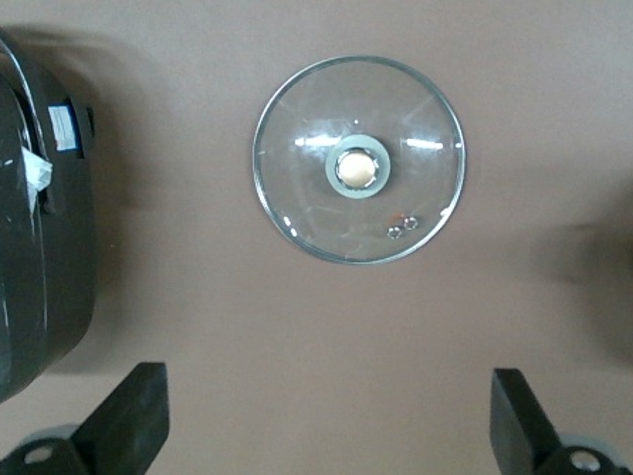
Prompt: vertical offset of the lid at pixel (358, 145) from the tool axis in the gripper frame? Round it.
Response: You'd move 7 centimetres up.

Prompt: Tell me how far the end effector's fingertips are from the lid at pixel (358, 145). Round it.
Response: Distance is 45 centimetres.

